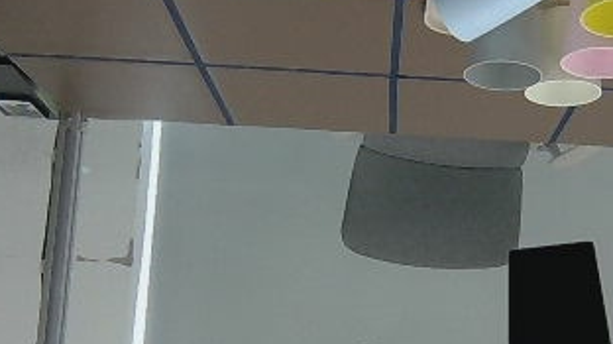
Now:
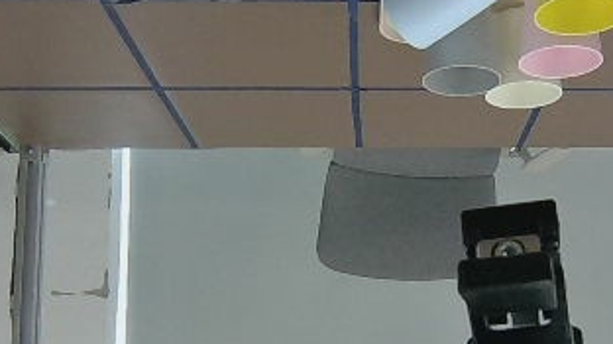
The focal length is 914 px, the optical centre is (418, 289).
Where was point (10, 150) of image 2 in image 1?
[50, 116]
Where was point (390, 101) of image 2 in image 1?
[426, 90]
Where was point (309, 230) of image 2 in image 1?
[334, 212]
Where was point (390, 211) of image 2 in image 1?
[416, 197]
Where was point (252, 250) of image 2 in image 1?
[276, 228]
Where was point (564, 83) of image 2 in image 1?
[604, 83]
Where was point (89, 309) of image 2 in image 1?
[112, 276]
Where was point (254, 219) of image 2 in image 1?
[280, 197]
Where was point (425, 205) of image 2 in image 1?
[451, 194]
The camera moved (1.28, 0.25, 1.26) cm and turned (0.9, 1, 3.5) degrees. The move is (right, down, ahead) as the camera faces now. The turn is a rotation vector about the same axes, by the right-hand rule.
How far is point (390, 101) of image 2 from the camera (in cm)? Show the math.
In image 1: (426, 90)
Lens distortion: small
Without the rotation = (426, 90) rotated by (-0.9, -1, -3.5) degrees = (398, 105)
Parallax in x = 398 - 390 = 8 px, too small to triangulate
Estimated depth ≈ 116.9 cm
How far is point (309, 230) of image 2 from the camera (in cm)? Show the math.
In image 1: (334, 212)
Lens distortion: small
Without the rotation = (334, 212) rotated by (-0.9, -1, -3.5) degrees = (314, 232)
Parallax in x = 314 - 309 = 5 px, too small to triangulate
Estimated depth ≈ 245.4 cm
